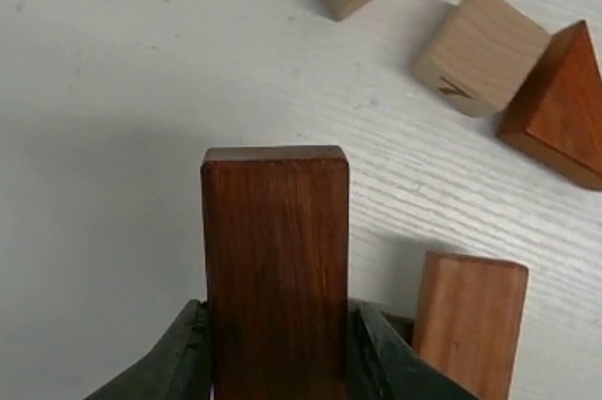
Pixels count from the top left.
A card covers exactly one half of the image, right or left. Which half must it be if the dark brown block at (x=560, y=122) is showing? Answer in JSON.
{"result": "left"}

Suppose two grippers wait at opposite side edges of the image. Which one, right or left, has the shorter reach to the pale tan block at (x=488, y=45)? Answer in JSON.
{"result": "right"}

For a person standing where the camera is and facing the same way, which hand, right or left, is farther from the pale tan block at (x=488, y=45)? Answer in JSON.
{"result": "left"}

